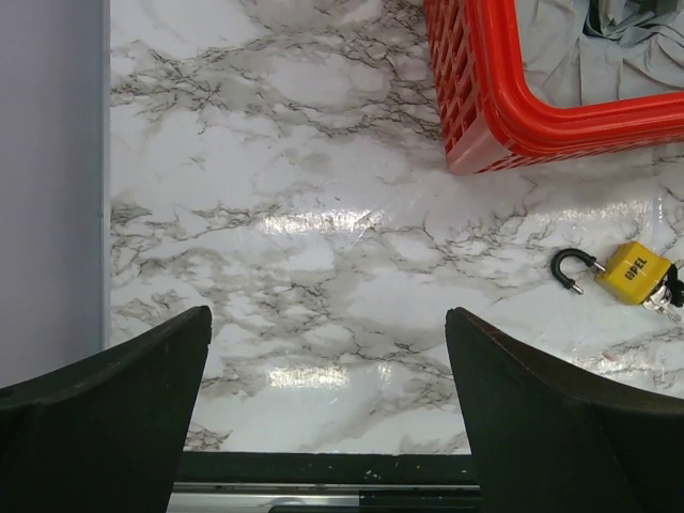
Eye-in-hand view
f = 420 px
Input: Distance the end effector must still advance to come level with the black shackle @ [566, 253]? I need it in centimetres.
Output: 17 centimetres
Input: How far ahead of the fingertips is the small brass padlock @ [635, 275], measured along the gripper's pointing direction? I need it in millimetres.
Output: 137 millimetres
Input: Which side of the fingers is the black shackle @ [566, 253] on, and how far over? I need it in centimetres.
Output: Right: 21 centimetres
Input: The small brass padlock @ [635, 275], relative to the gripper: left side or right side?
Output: Right
